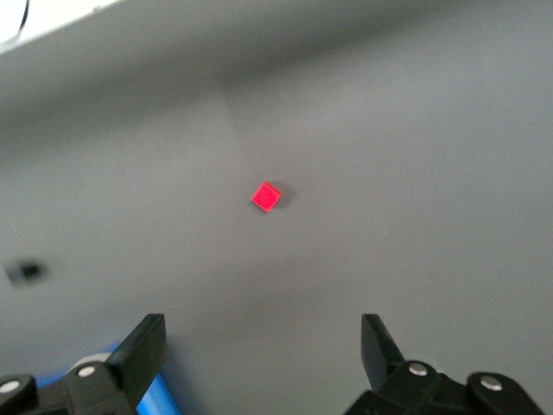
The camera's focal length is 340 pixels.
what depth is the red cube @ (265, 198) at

58.4 centimeters

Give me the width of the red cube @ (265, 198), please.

3.9 centimeters

